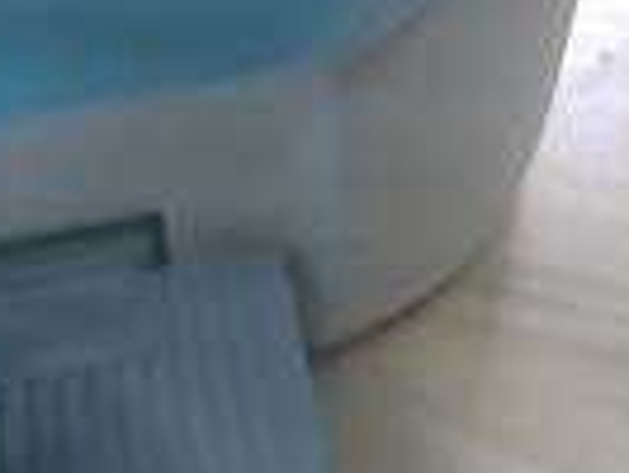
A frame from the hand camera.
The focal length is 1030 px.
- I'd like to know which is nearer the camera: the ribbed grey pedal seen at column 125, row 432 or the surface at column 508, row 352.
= ribbed grey pedal seen at column 125, row 432
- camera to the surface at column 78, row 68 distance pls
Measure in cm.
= 9.4
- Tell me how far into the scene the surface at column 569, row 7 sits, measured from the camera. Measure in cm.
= 12.9
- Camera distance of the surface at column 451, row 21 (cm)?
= 10.6
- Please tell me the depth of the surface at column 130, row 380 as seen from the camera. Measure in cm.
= 10.1
